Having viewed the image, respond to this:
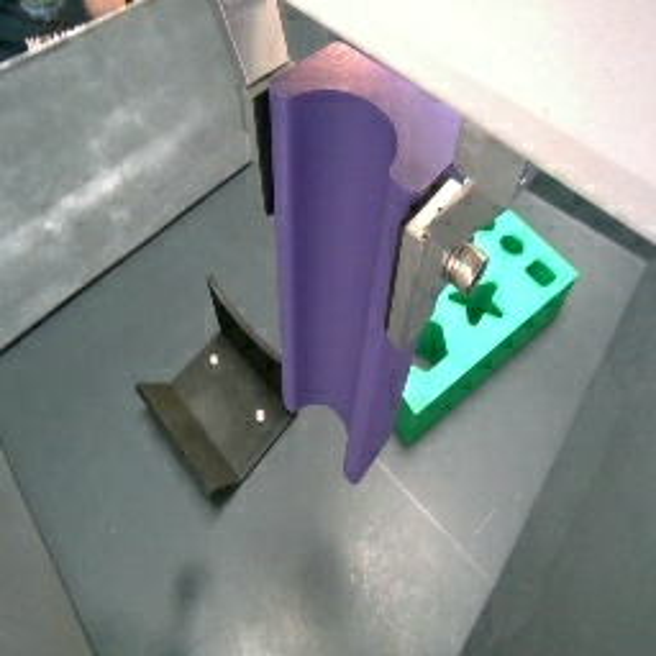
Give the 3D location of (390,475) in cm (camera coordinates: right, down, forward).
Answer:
(6.7, 10.5, 37.9)

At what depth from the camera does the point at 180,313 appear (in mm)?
477

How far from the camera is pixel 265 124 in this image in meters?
0.146

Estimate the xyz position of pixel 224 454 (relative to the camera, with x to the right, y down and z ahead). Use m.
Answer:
(-0.093, 0.092, 0.385)

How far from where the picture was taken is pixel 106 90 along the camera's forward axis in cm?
51.7

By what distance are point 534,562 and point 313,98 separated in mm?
319

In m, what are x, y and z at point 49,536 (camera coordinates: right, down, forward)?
(-0.246, 0.142, 0.360)

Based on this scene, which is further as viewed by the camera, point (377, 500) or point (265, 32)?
point (377, 500)

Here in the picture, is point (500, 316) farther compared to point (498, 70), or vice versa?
point (500, 316)

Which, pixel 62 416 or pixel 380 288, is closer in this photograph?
pixel 380 288

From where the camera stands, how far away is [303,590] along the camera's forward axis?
0.334 meters

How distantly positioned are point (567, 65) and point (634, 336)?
46.3cm

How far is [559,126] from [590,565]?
0.314m

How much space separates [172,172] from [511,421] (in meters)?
0.482

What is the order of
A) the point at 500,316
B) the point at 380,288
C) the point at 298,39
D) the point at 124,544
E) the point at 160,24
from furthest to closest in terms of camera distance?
the point at 298,39 > the point at 160,24 > the point at 500,316 > the point at 124,544 > the point at 380,288

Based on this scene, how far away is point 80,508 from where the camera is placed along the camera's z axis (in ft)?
1.217

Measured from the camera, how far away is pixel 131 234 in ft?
1.709

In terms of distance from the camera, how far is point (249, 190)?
0.582 metres

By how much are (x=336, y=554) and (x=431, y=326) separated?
188 millimetres

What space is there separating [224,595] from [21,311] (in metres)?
0.348

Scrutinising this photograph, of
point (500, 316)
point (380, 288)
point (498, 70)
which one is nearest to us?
point (498, 70)

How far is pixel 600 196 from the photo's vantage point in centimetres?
6.3

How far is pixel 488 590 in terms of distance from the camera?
1.080 feet
